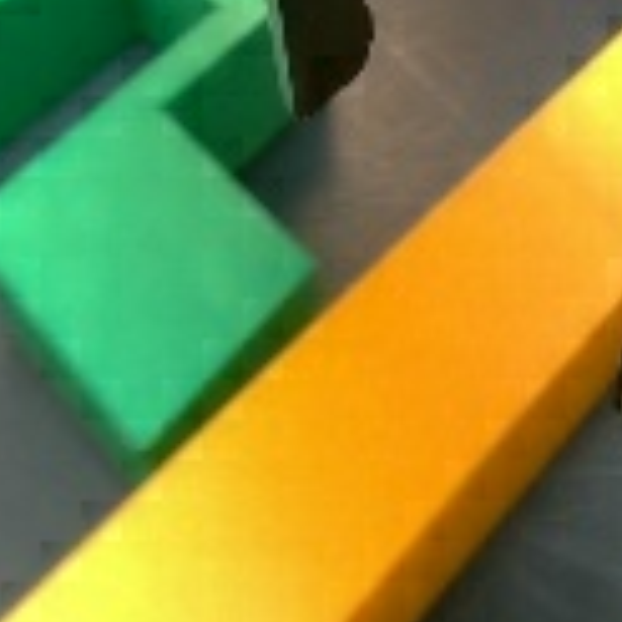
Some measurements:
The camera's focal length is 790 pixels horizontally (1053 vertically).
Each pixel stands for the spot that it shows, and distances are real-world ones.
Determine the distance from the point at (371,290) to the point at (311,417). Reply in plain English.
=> Measured in 3D, the distance from the point at (371,290) to the point at (311,417) is 2.4 centimetres.
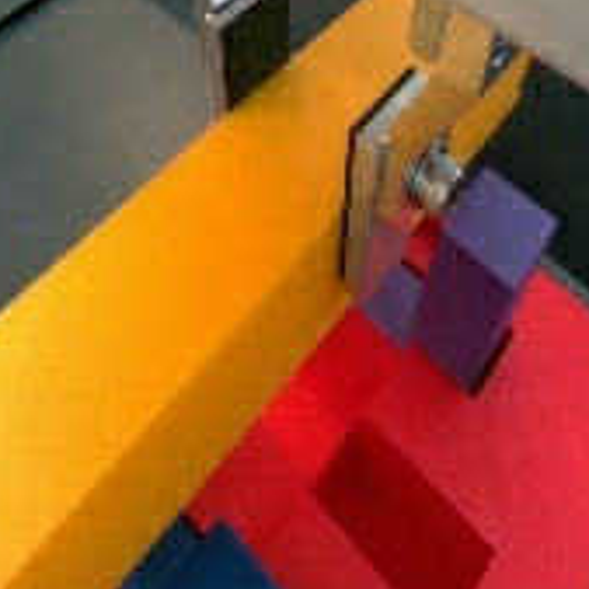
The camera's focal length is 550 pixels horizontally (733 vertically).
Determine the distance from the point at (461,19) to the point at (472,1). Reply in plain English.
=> Measured in 3D, the distance from the point at (461,19) to the point at (472,1) is 3.3 centimetres.
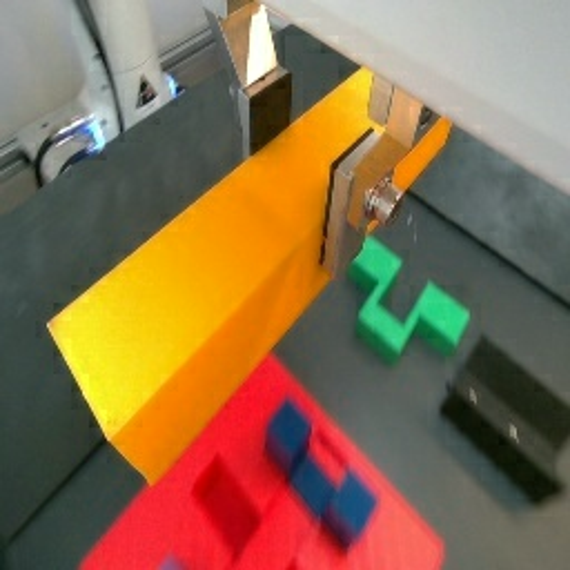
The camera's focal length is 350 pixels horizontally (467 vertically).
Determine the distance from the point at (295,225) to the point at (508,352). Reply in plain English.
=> Measured in 3D, the distance from the point at (295,225) to the point at (508,352) is 44.8 centimetres.
